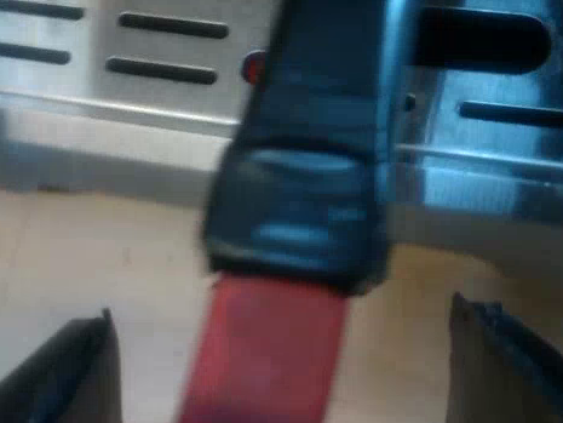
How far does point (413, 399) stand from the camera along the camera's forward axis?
251 mm

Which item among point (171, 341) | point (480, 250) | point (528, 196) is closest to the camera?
point (528, 196)

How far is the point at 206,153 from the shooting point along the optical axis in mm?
230

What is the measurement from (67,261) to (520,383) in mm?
219

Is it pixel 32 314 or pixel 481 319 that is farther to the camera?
pixel 32 314

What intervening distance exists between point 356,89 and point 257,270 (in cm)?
3.5

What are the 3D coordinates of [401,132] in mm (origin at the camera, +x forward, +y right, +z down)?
(220, 36, -23)

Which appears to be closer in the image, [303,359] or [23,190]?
[303,359]

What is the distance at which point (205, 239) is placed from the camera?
0.379 feet

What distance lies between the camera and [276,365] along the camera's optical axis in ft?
0.357

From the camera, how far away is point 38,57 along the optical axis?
0.245 metres

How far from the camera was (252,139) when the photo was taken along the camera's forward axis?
12.0 centimetres

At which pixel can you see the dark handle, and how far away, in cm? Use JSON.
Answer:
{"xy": [308, 130], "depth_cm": 11.9}

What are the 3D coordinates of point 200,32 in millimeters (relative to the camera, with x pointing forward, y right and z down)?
(240, -26, -58)

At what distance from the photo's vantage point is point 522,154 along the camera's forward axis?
0.213 metres

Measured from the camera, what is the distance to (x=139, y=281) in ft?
0.909

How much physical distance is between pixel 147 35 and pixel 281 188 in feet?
0.473

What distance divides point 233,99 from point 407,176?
59 mm
